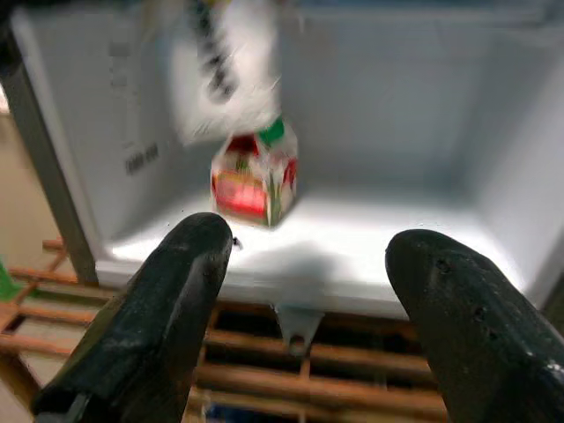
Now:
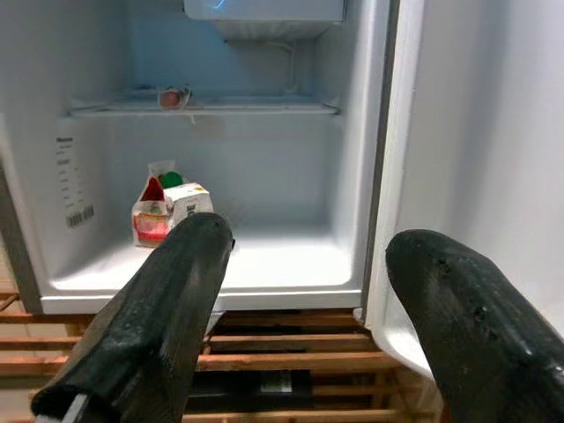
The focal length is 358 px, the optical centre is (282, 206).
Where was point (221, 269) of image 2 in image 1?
on the gripper
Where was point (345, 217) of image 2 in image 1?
[532, 196]
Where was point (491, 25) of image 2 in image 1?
out of view
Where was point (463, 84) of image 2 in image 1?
out of view
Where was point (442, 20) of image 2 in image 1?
out of view
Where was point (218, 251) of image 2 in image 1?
on the gripper
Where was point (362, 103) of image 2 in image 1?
out of view
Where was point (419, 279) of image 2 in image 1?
on the gripper
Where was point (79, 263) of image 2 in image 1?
[141, 222]
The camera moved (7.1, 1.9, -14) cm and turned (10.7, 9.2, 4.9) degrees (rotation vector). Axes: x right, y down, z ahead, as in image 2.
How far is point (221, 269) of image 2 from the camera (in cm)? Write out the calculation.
In image 1: it moves with the camera, so can't triangulate
Depth ≈ 9.6 cm
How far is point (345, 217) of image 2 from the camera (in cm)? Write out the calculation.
In image 1: (532, 196)
Lens distortion: small
Without the rotation = (532, 196) rotated by (-10.7, -9.2, -4.9) degrees = (457, 244)
Shift in x = 457 − 345 = 112 px
Pixels from centre = 457 − 282 = 175 px
Depth = (focal length × move right − pixels from centre × move ahead) / shift = (358 × 7.1 − 175 × (-14)) / 112 = (2541.8 − (-2450)) / 112 = 4991.8 / 112 = 44.6 cm
